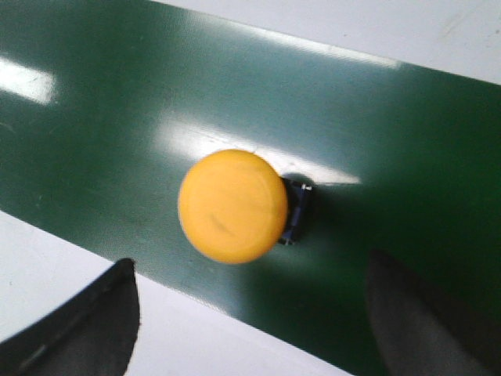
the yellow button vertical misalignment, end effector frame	up: 1.9cm
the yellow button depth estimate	12.7cm
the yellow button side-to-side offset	left: 0.7cm
